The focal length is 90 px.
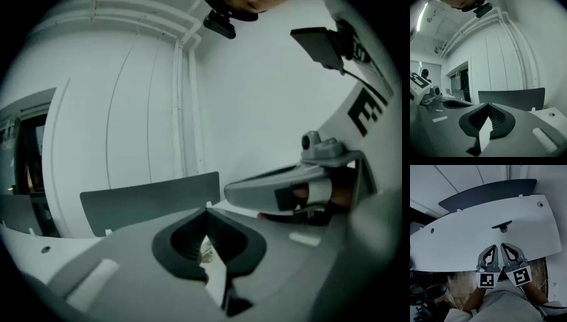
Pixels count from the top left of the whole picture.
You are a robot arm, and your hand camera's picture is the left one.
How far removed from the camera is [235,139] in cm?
73.7

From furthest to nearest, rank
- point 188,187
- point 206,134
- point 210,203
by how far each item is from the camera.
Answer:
1. point 206,134
2. point 210,203
3. point 188,187

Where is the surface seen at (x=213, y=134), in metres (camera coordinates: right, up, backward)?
(0.107, 0.256, -0.892)

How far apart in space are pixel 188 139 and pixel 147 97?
52.7 centimetres

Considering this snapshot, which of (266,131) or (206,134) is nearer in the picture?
(266,131)

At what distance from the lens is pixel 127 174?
1.811ft

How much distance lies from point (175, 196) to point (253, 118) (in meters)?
0.74

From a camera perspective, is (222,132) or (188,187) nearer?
(188,187)

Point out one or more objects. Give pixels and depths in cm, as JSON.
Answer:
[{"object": "panel", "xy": [150, 200], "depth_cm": 40.1}]

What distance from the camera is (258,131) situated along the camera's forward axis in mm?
610

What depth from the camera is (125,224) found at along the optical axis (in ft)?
1.05

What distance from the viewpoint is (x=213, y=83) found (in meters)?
0.88

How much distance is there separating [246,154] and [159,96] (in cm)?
88.9

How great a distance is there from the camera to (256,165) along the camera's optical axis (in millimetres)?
626

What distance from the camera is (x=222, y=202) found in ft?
2.22

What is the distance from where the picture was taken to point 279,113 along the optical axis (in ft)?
1.62

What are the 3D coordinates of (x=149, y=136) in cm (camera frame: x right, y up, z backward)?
(-40.5, 18.4, -66.0)

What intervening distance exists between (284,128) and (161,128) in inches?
35.41
